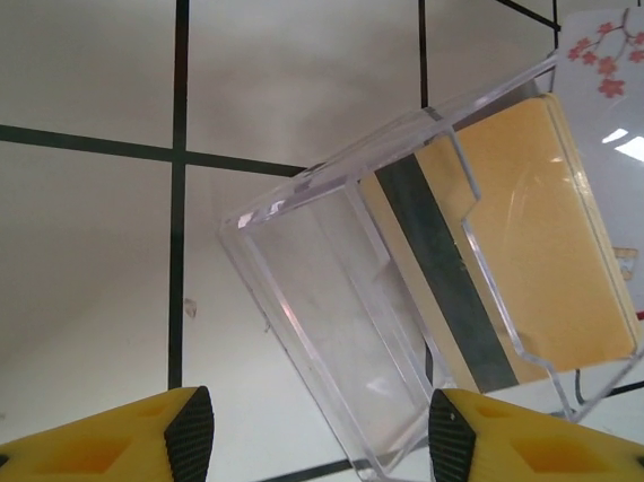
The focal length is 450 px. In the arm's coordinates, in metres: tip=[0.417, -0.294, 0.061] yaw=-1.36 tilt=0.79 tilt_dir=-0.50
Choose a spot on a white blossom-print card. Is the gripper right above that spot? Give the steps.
White blossom-print card: pixel (616, 75)
Spot straight below the gripper: (230, 374)
Offset right in the image ≈ 0.084 m
Offset up in the image ≈ 0.085 m
Image right, in the arm's axes = (cos(yaw), sin(yaw)) = (cos(-1.36), sin(-1.36)) = (0.209, -0.978)
Image up, in the arm's axes = (-sin(yaw), cos(yaw)) = (0.978, 0.209)
Move = offset right × image right + offset up × image up = 0.084 × (0.209, -0.978) + 0.085 × (0.978, 0.209) = (0.101, -0.064) m
Goal = tip + move = (0.417, -0.294) + (0.101, -0.064) = (0.518, -0.358) m
Distance to move = √(0.101² + (-0.064)²) = 0.120 m
Lined up (within 0.02 m)? 0.120 ≥ 0.02, so no
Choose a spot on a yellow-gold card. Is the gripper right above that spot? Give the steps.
Yellow-gold card: pixel (520, 245)
Spot straight below the gripper: (230, 374)
Offset right in the image ≈ 0.066 m
Offset up in the image ≈ 0.038 m
Image right, in the arm's axes = (cos(yaw), sin(yaw)) = (cos(-1.36), sin(-1.36)) = (0.209, -0.978)
Image up, in the arm's axes = (-sin(yaw), cos(yaw)) = (0.978, 0.209)
Move = offset right × image right + offset up × image up = 0.066 × (0.209, -0.978) + 0.038 × (0.978, 0.209) = (0.051, -0.057) m
Goal = tip + move = (0.417, -0.294) + (0.051, -0.057) = (0.468, -0.351) m
Distance to move = √(0.051² + (-0.057)²) = 0.076 m
Lined up (within 0.02 m)? 0.076 ≥ 0.02, so no
